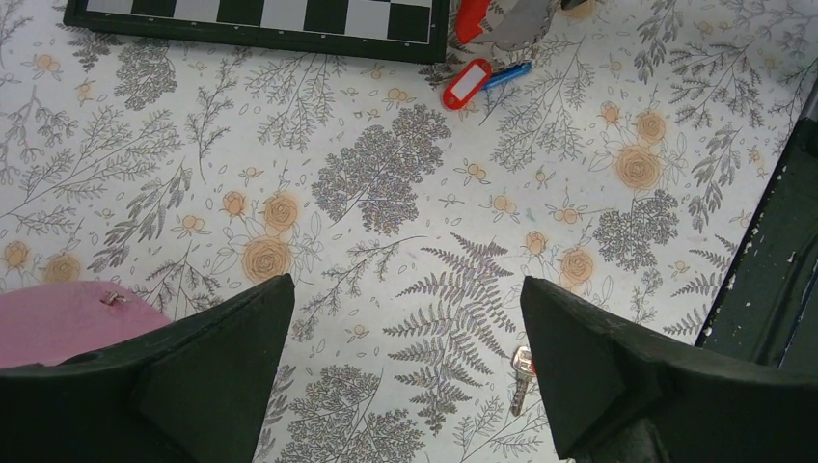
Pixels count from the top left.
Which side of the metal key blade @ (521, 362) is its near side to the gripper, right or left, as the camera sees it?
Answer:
Left.
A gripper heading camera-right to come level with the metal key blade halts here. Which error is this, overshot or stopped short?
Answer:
Stopped short.
